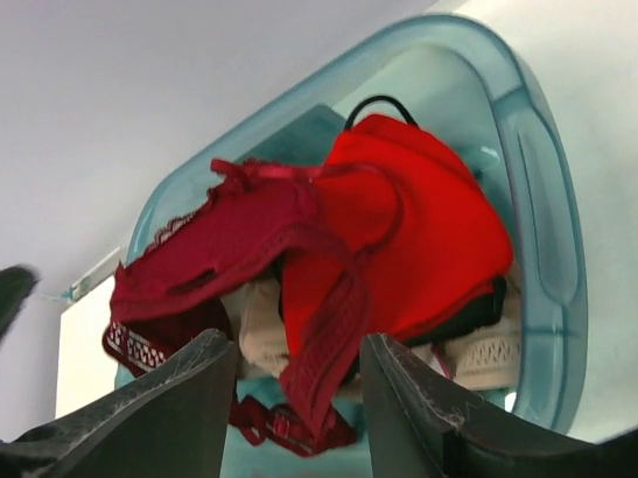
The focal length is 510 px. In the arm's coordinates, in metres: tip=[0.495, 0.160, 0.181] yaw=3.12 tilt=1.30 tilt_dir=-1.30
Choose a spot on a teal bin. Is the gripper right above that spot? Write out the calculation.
Teal bin: at (434, 61)
Where the gripper would land: (499, 373)
Offset right in the image: about 0.001 m
Offset up in the image: about 0.157 m
Image right, in the arm's axes = (cos(yaw), sin(yaw)) = (cos(3.12), sin(3.12)) = (-1.000, 0.022)
Image up, in the arm's axes = (-sin(yaw), cos(yaw)) = (-0.022, -1.000)
Move = offset right * image right + offset up * image up = 0.001 * (-1.000, 0.022) + 0.157 * (-0.022, -1.000) = (-0.004, -0.157) m
New position = tip + move = (0.495, 0.160) + (-0.004, -0.157) = (0.491, 0.003) m
Length of the move = sqrt((-0.004)^2 + (-0.157)^2) = 0.157 m
Lined up (within 0.02 m)? 0.157 >= 0.02, so no
